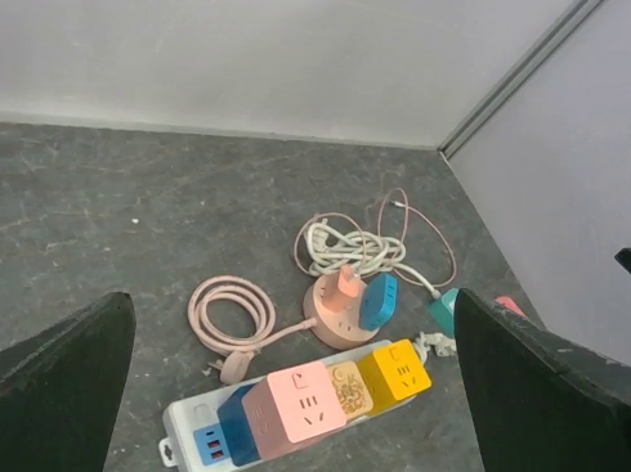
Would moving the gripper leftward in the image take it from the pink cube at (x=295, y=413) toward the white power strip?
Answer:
yes
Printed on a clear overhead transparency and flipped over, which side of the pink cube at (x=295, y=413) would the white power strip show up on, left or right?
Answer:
right
